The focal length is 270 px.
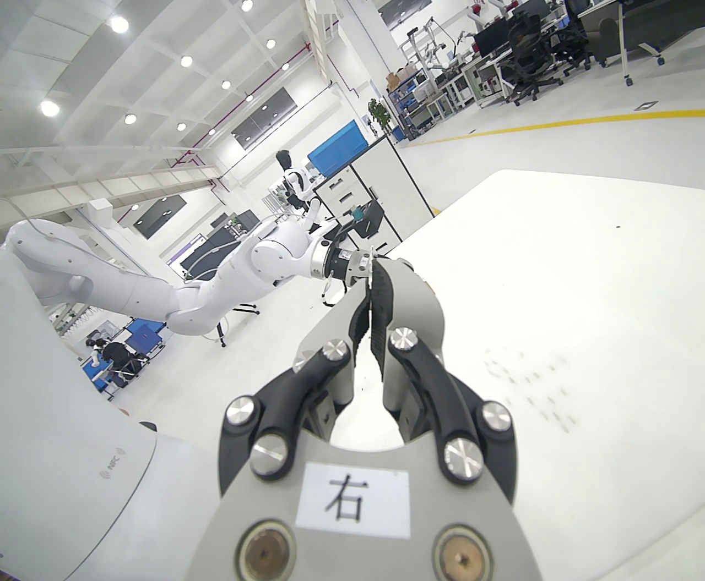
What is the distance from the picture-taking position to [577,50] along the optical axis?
3.099 metres

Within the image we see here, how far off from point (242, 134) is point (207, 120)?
82.0 cm

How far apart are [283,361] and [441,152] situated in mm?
3837

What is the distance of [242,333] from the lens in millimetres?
3647

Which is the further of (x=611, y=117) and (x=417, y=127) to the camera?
(x=417, y=127)

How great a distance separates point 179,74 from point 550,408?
5.802 meters

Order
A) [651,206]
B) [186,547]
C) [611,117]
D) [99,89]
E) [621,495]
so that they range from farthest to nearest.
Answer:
[99,89], [611,117], [651,206], [186,547], [621,495]

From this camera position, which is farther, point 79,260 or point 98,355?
point 98,355

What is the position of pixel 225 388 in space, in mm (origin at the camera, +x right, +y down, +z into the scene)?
(-1384, 1169, 2648)

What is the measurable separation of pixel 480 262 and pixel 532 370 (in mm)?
226

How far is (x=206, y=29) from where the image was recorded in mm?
3453

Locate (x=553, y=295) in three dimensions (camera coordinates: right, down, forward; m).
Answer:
(0.241, 0.024, 0.321)

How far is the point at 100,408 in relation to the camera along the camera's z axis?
12.91 inches

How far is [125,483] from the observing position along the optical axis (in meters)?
0.283

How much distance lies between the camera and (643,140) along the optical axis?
58.54 inches

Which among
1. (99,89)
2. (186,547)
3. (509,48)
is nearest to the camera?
(186,547)

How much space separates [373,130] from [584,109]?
14.585 feet

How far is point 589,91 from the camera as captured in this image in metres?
2.506

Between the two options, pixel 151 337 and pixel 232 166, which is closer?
pixel 151 337

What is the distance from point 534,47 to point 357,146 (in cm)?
321.8

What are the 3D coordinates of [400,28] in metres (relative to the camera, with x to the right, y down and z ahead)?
(0.863, -5.293, 5.358)

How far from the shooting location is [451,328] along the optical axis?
39.1cm

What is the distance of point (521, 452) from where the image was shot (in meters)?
0.225
